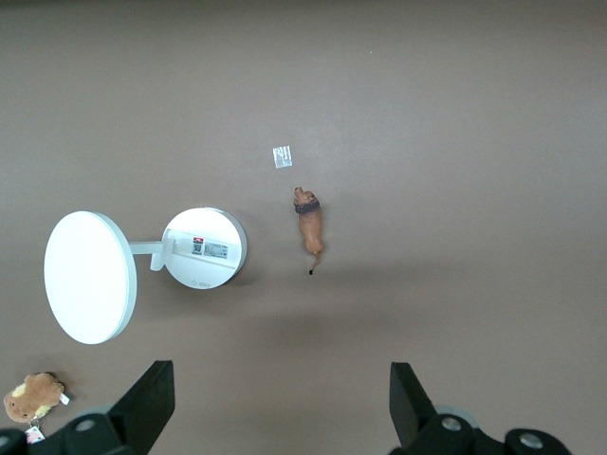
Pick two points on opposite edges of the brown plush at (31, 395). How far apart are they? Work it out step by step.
Actual span ≈ 5.9 cm
Edges: (22, 384), (46, 413)
Apparent span = √((46 - 22)² + (413 - 384)²) = 38 px
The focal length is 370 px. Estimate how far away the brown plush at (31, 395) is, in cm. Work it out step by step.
Distance from the camera = focal length × actual span / apparent span = 370 × 5.9 / 38 = 57.4 cm
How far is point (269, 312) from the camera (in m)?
0.565
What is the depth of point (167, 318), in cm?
57.5
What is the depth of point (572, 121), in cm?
51.6
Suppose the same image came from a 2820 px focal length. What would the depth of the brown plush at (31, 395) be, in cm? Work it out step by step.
Distance from the camera = focal length × actual span / apparent span = 2820 × 5.9 / 38 = 437.8 cm
